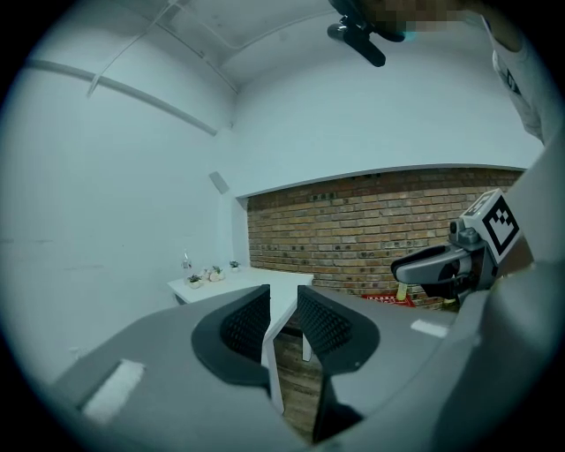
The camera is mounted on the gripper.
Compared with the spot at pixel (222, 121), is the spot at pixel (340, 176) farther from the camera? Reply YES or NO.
NO.
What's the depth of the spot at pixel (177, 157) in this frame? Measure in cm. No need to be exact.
83 cm.
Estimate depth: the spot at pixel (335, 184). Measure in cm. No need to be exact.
97 cm.
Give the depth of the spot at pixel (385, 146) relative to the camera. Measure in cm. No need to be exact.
68 cm.
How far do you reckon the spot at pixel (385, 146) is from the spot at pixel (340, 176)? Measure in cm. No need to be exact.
38 cm.
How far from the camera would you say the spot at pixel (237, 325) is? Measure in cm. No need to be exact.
7 cm.
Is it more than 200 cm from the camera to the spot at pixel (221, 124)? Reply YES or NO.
NO.
